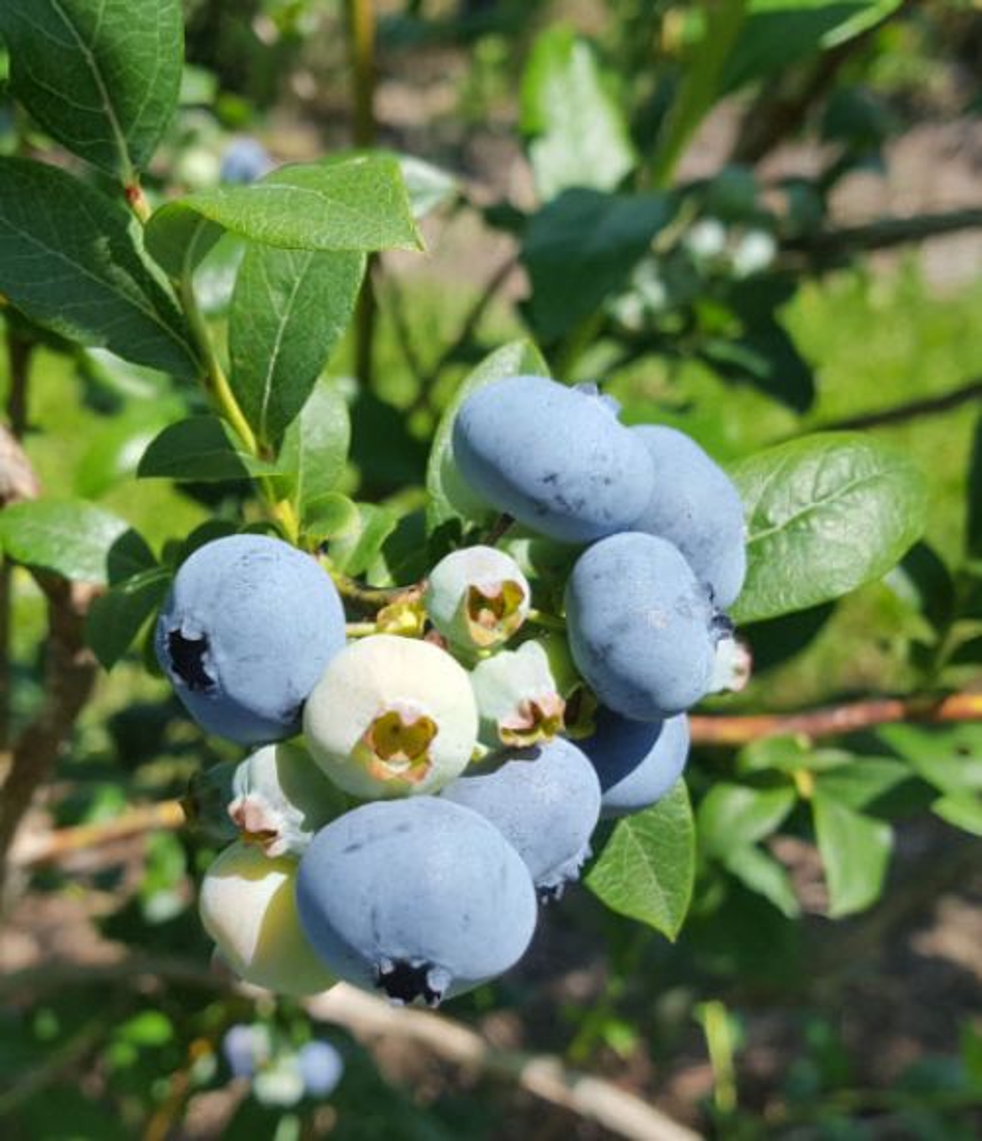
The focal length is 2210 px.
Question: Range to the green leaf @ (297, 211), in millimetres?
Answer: Close to 162 millimetres.

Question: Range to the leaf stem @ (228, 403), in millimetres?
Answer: Close to 195 millimetres.

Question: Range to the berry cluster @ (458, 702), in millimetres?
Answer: Close to 171 millimetres.

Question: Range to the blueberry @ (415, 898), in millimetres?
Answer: Close to 162 millimetres.

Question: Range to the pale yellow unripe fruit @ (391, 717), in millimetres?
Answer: Close to 163 millimetres.

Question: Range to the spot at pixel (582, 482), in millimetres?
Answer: Close to 175 millimetres.

